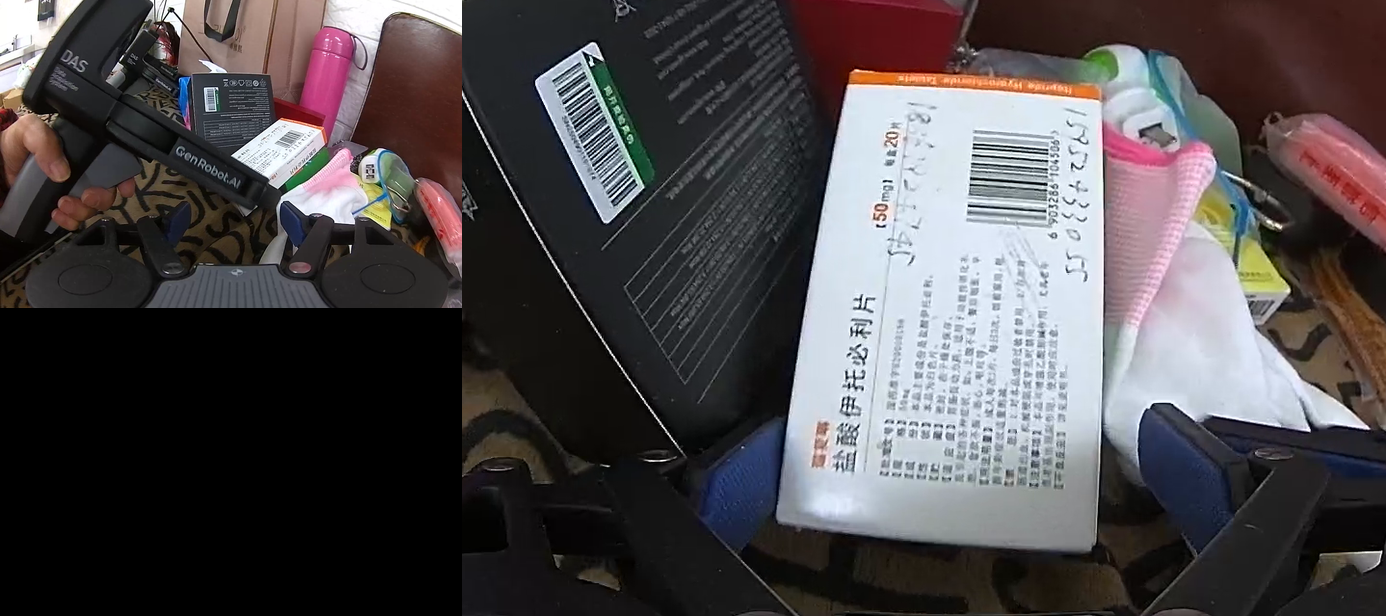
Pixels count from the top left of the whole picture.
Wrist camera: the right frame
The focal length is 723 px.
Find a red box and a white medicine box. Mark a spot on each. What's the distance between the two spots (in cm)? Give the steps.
Red box: pixel (875, 27), depth ~ 21.7 cm
White medicine box: pixel (952, 306), depth ~ 15.7 cm
Difference in the image plane ~ 8.6 cm
Depth difference = 21.7 - 15.7 = 6.0 cm
Straight-line distance = sqrt(difference in the image plane**2 + depth difference**2) = sqrt(8.6**2 + 6.0**2) = 10.5 cm
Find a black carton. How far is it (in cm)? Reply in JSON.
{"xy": [606, 191], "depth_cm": 11.2}
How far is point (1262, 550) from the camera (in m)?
0.07
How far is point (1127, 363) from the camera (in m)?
0.18
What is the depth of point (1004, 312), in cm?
15.7
